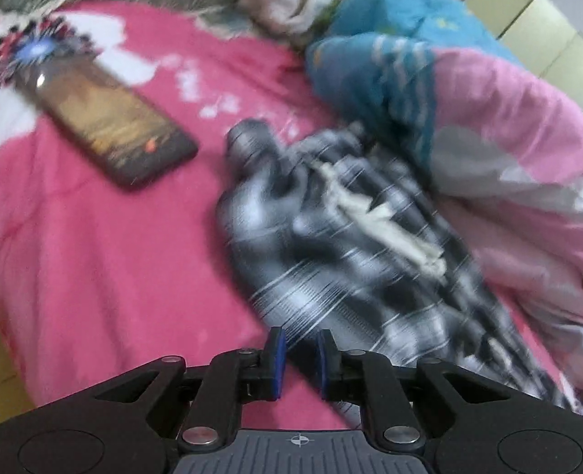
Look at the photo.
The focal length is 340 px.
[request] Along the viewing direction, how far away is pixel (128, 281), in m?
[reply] approx. 0.148m
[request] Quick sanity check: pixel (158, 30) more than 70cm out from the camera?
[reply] no
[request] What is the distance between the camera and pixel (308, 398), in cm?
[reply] approx. 15.3cm
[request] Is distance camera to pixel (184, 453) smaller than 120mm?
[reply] yes
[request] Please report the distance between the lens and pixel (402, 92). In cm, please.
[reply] approx. 37.2cm
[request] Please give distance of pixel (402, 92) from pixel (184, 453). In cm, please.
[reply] approx. 41.2cm
